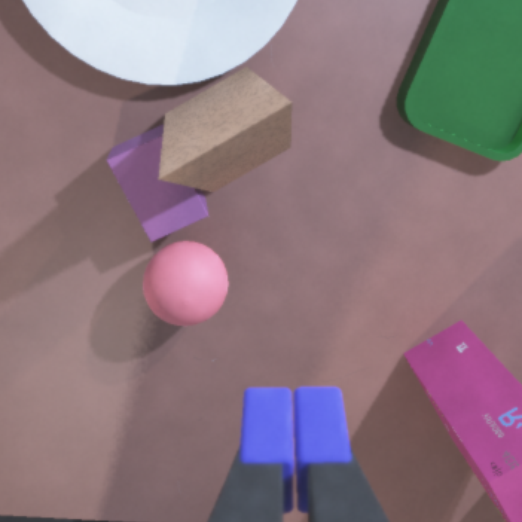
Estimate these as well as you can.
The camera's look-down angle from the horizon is 66°.
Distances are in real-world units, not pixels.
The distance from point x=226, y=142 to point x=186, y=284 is 6 inches.
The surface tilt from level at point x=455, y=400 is 90°.
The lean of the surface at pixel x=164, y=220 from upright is 90°.
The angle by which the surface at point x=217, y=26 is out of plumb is 69°.
